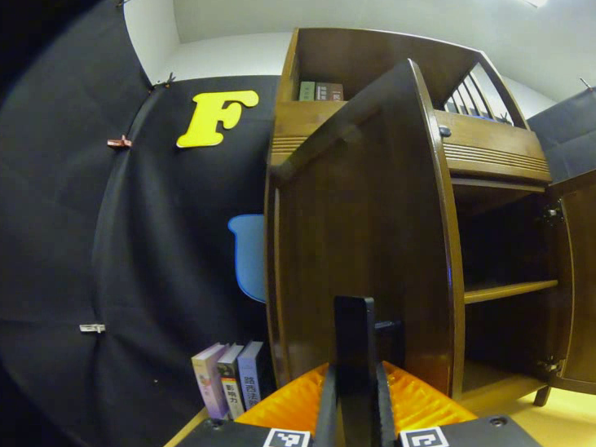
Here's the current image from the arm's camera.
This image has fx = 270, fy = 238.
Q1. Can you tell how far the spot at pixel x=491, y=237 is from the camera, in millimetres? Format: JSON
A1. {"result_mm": 572}

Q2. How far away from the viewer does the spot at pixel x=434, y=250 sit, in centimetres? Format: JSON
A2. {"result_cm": 11.8}

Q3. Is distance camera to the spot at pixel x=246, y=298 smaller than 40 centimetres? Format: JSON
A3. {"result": false}

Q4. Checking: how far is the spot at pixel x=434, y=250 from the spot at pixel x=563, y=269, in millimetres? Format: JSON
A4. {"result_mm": 477}

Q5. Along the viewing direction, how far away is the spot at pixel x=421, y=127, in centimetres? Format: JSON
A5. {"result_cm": 13.4}

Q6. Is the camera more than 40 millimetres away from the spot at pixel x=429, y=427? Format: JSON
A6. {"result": true}

